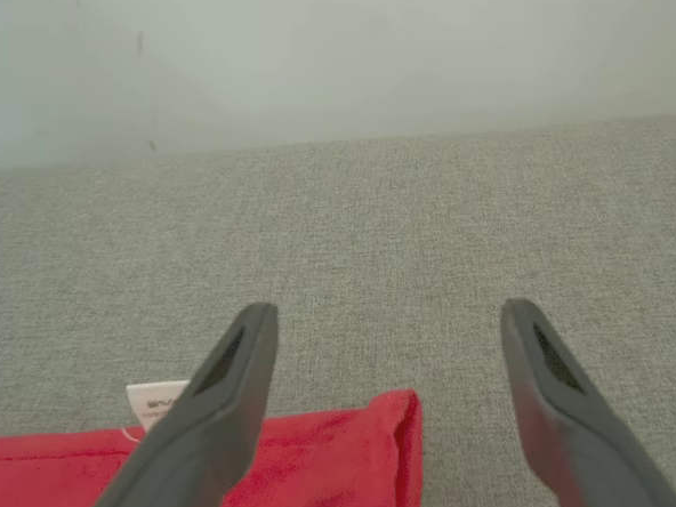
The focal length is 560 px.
Query: Is it the case that the point at (x=53, y=106) lies farther from the camera than the point at (x=27, y=353)? (yes/no)
Result: Yes.
Query: What distance is the point at (x=22, y=50) from the camera at? (Unit: cm)
Result: About 45.2 cm.
Query: Estimate the true distance between the point at (x=27, y=353) and the point at (x=53, y=106). (Unit: cm)
Result: About 32.6 cm.
Query: Distance of the point at (x=218, y=475) relative to the point at (x=292, y=40)? (Unit: cm)
Result: About 39.9 cm.
Query: Is the point at (x=292, y=40) or is the point at (x=510, y=194) the farther one from the camera?
Result: The point at (x=292, y=40).
Query: Does the camera see the point at (x=218, y=475) from a shorter distance than the point at (x=74, y=252)? (yes/no)
Result: Yes.
Query: In the actual world, the point at (x=22, y=50) is how far from the point at (x=74, y=252)? (Unit: cm)
Result: About 27.0 cm.
